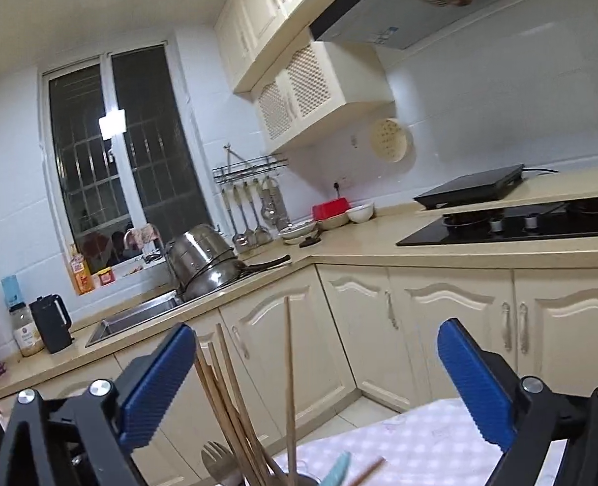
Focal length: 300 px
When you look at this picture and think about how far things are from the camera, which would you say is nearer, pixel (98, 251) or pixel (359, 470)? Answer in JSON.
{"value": "pixel (359, 470)"}
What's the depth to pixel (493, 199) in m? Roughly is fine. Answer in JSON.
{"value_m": 0.7}
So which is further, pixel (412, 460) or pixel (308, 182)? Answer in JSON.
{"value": "pixel (308, 182)"}
